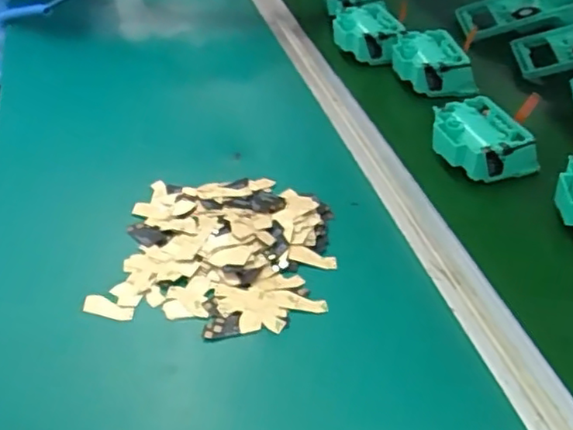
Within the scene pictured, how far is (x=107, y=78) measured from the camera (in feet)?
2.255

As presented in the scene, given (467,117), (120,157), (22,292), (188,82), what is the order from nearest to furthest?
(22,292) < (467,117) < (120,157) < (188,82)

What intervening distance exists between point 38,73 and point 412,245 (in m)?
0.476

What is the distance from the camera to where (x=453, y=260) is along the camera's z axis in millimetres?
438

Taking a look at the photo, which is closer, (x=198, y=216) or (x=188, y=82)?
(x=198, y=216)

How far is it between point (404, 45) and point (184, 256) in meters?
0.349

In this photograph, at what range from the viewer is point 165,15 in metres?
0.763

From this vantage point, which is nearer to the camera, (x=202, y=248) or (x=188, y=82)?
(x=202, y=248)

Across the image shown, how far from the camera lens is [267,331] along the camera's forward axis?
39.7cm

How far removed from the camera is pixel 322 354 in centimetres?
38.9

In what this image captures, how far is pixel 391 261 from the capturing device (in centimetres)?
44.0

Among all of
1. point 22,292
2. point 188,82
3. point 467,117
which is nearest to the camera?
point 22,292

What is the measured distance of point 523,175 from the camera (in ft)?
1.708

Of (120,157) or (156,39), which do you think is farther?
(156,39)

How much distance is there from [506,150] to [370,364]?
22.0 cm

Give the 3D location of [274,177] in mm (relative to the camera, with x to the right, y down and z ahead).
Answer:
(-10, -31, 518)

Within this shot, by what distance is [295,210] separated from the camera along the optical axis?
0.475m

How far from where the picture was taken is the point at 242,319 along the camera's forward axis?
0.402 meters

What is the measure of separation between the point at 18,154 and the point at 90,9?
0.829 feet

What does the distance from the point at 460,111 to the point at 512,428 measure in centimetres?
28.6

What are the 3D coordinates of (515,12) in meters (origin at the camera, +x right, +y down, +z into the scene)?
(0.281, -0.249, 0.745)

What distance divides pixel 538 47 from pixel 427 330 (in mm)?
450

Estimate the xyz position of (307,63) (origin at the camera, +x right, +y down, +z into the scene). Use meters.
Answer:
(0.023, -0.166, 0.677)
